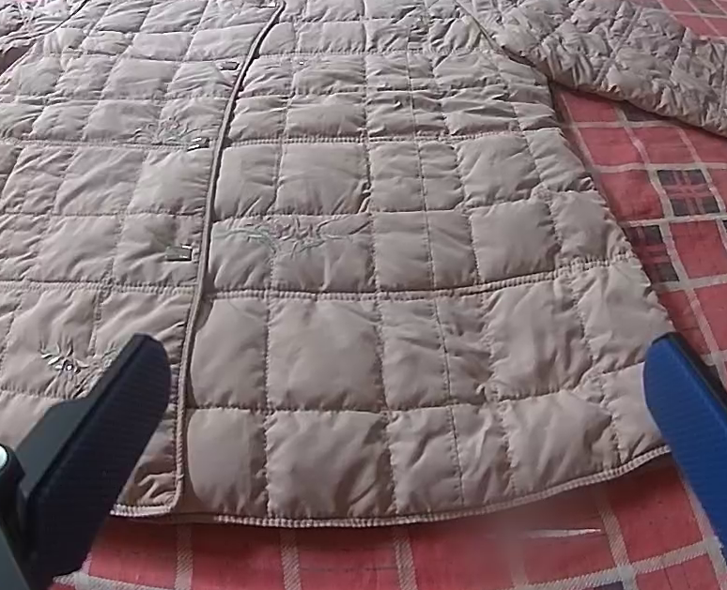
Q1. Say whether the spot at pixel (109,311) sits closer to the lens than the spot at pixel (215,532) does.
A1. No.

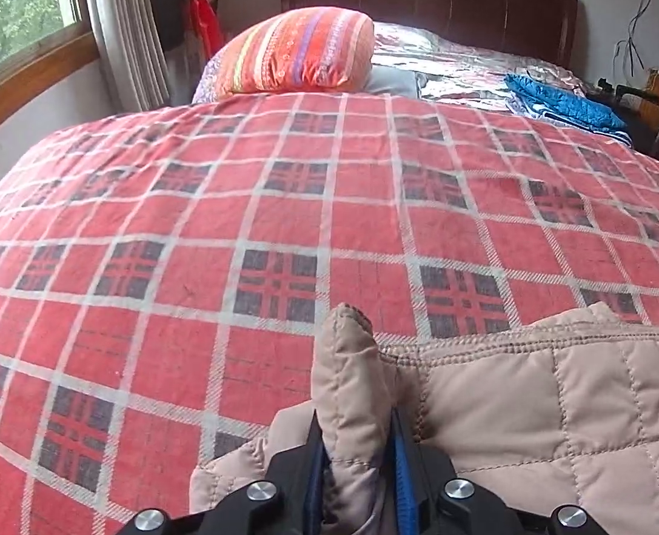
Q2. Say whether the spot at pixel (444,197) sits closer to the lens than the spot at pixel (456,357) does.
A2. No.

